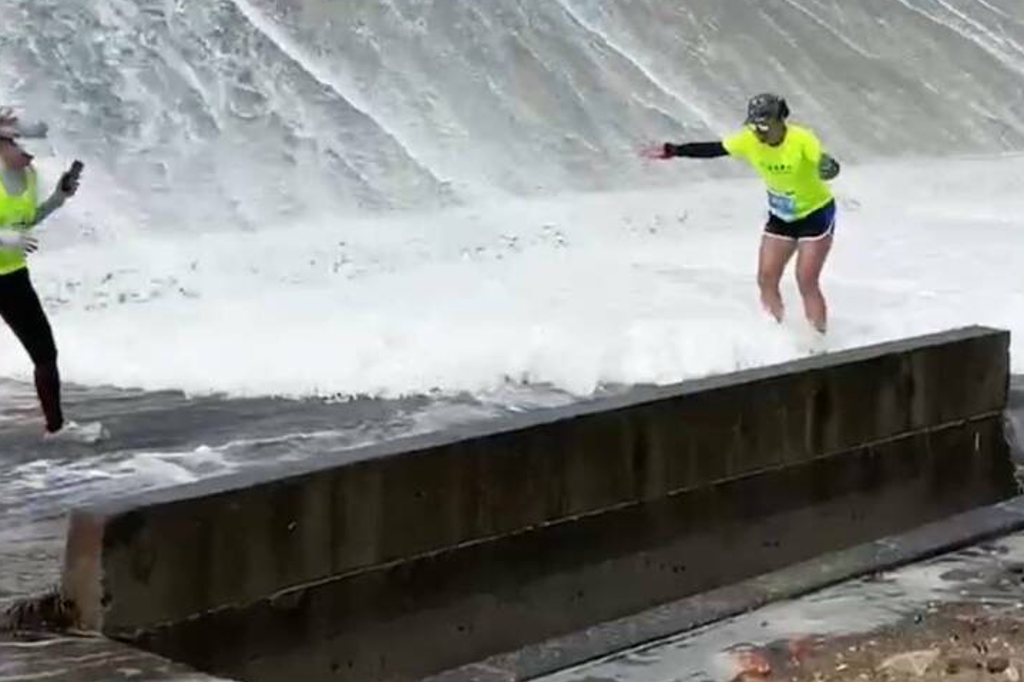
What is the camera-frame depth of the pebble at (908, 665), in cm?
588.7
